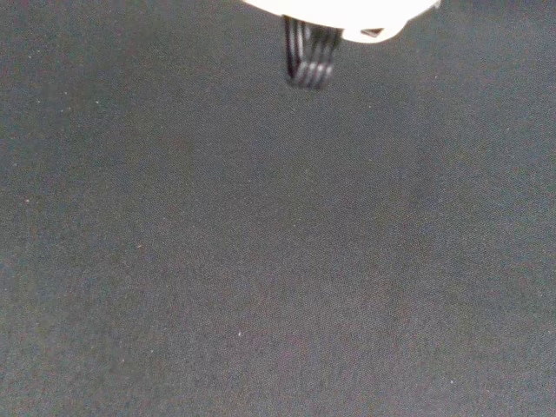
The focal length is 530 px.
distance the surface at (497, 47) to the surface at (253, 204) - 14.1 cm.
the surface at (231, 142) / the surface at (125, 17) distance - 7.6 cm.
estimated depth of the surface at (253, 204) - 25.5 cm.
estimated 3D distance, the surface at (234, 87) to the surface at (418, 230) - 11.3 cm.
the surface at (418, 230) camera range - 25.9 cm.
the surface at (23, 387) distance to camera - 25.0 cm.
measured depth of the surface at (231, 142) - 25.5 cm.
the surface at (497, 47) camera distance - 26.1 cm.
